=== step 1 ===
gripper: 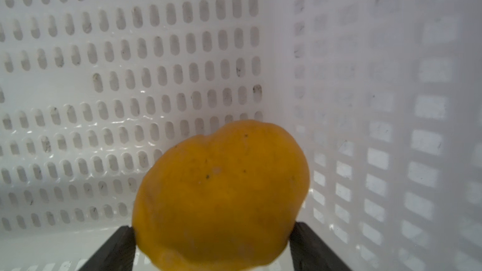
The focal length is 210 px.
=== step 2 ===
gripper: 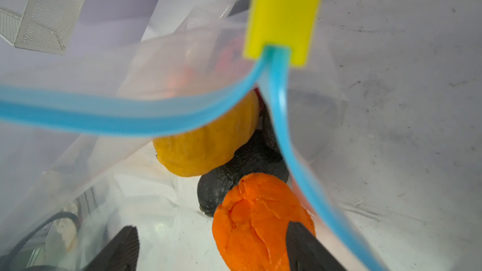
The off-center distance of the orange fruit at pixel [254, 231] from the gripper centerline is 0.03 meters to the right.
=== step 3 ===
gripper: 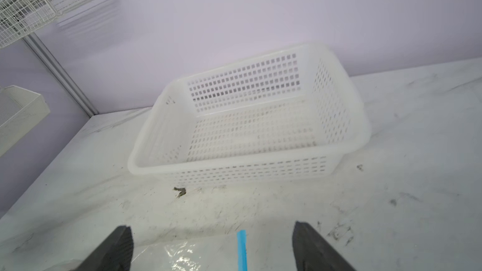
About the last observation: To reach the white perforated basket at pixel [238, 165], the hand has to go right.
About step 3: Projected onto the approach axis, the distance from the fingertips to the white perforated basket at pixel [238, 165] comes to 0.16 meters.
